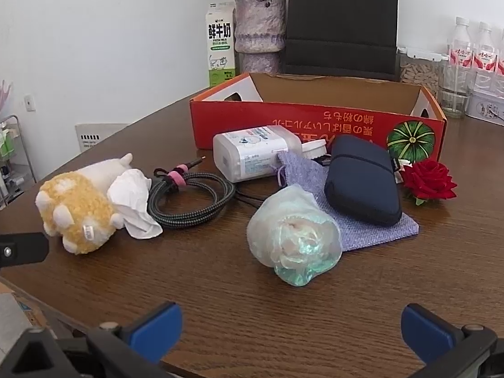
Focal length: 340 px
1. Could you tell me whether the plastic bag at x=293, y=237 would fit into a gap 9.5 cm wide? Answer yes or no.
yes
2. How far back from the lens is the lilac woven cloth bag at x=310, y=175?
34.1 cm
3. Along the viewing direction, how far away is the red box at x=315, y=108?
38.0 cm
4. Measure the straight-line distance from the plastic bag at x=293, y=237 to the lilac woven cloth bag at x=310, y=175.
14.1 cm
